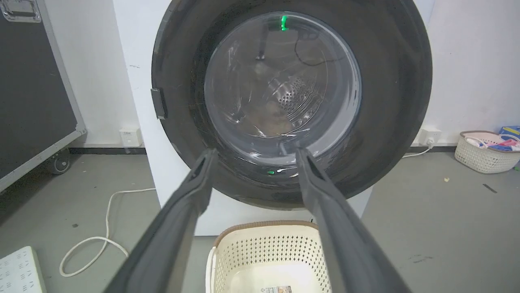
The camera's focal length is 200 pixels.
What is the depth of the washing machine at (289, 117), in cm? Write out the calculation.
Physical span ≈ 57.2 cm
Opposite edges: (138, 117), (423, 117)
Apparent span = 423 - 138 = 285 px
Depth = focal length · physical span / apparent span = 200 · 57.2 / 285 = 40.1 cm
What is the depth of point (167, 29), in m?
0.343
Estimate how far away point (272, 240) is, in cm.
55.7
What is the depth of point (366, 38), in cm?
35.1
